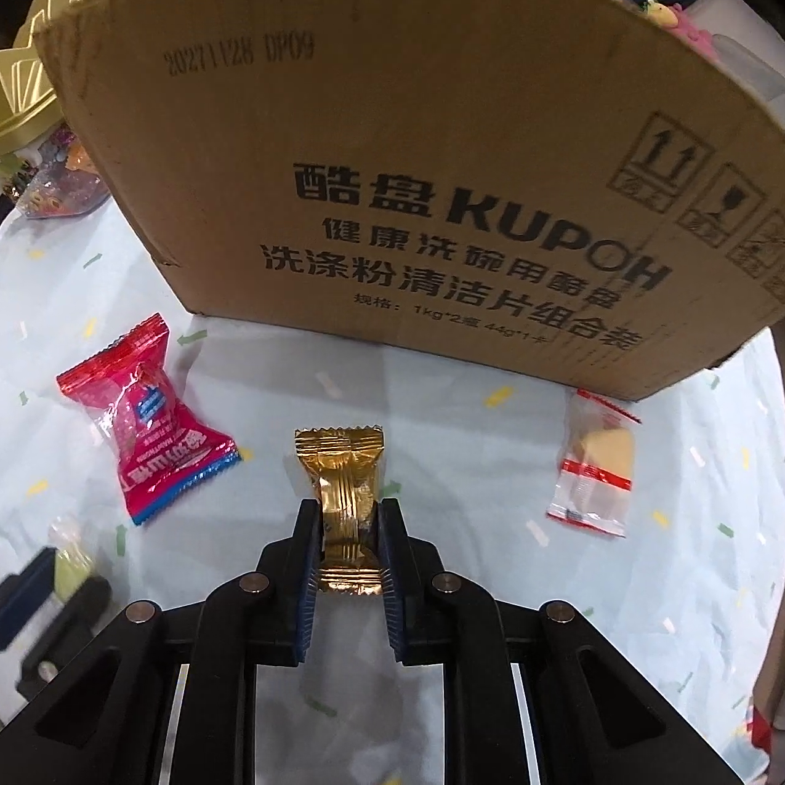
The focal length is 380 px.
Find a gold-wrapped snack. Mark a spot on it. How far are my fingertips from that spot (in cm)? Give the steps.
Where the fingertips would meet: pixel (351, 513), depth ~ 12.9 cm
Gold-wrapped snack: pixel (346, 484), depth ~ 12.0 cm
Ahead = object depth - fingertip depth = 12.0 - 12.9 = -0.9 cm
Right of the fingertips ~ -0.2 cm
Down from the fingertips ~ -1.2 cm
Distance = sqrt(ahead**2 + right**2 + down**2) = sqrt((-0.9)**2 + (-0.2)**2 + (-1.2)**2) = 1.5 cm
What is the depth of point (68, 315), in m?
0.176
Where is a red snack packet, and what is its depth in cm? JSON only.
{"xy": [146, 416], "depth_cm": 12.8}
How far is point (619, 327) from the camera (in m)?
0.101
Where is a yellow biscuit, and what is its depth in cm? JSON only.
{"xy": [598, 459], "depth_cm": 13.9}
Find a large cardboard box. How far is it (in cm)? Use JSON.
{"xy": [436, 188], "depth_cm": 7.4}
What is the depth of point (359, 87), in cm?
5.2
